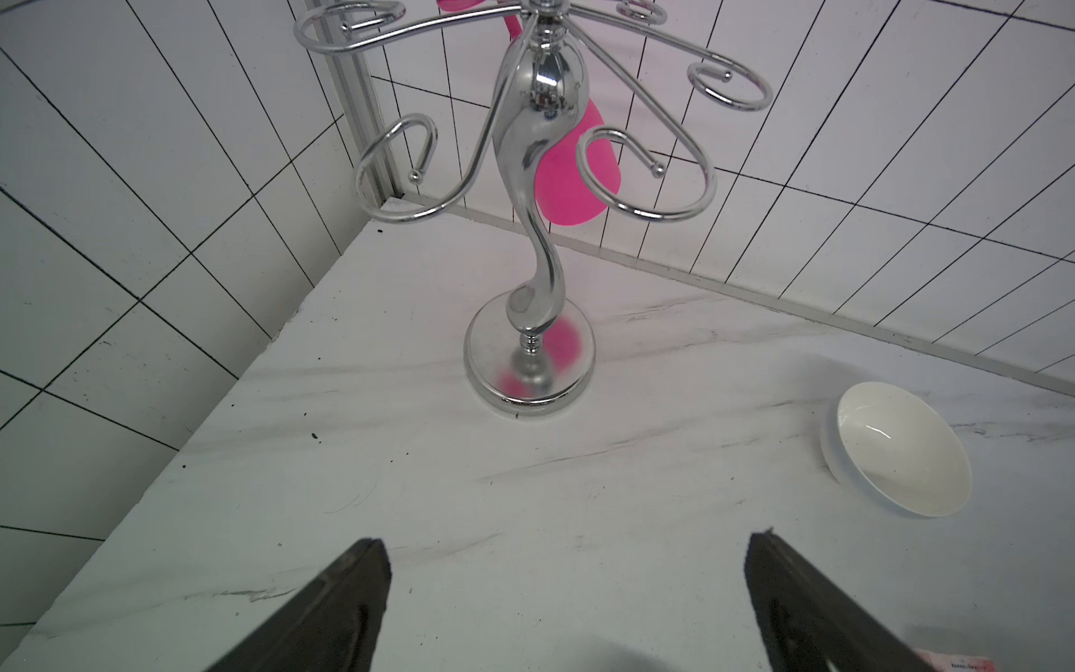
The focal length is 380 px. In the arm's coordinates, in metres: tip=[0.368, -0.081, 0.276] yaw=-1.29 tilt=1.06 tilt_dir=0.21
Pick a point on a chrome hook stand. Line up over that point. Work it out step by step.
Chrome hook stand: at (530, 348)
Where the gripper would land: (515, 588)
Gap right in the image ≈ 0.004 m
Gap up in the image ≈ 0.202 m
Image right, in the arm's axes = (cos(yaw), sin(yaw)) = (cos(-1.29), sin(-1.29)) = (0.277, -0.961)
Image up, in the arm's axes = (-sin(yaw), cos(yaw)) = (0.961, 0.277)
Move = gap right × image right + gap up × image up = 0.004 × (0.277, -0.961) + 0.202 × (0.961, 0.277) = (0.195, 0.052) m
New position = tip + move = (0.368, -0.081) + (0.195, 0.052) = (0.563, -0.029) m
Distance to move = √(0.195² + 0.052²) = 0.202 m
Lined up to begin with (within 0.02 m)? 0.202 ≥ 0.02, so no
